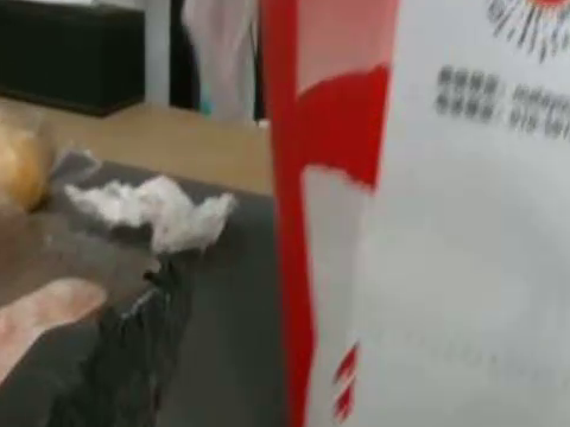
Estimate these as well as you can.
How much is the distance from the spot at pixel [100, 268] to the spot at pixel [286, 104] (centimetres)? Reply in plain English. The actual distance between the spot at pixel [100, 268] and the spot at pixel [286, 104] is close to 26.1 centimetres.
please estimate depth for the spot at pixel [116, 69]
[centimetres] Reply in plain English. In camera coordinates, the spot at pixel [116, 69] has a depth of 80.9 centimetres.
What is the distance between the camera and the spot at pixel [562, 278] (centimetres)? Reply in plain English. Looking through the camera, the spot at pixel [562, 278] is about 17.8 centimetres away.
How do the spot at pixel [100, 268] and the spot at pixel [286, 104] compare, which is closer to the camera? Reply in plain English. Of the spot at pixel [286, 104] and the spot at pixel [100, 268], the one nearer the lens is the spot at pixel [286, 104].
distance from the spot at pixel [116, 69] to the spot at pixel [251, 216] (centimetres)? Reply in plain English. The straight-line distance between the spot at pixel [116, 69] and the spot at pixel [251, 216] is 32.8 centimetres.
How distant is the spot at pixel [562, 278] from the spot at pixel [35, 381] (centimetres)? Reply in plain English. The estimated distance from the spot at pixel [562, 278] to the spot at pixel [35, 381] is 15.4 centimetres.
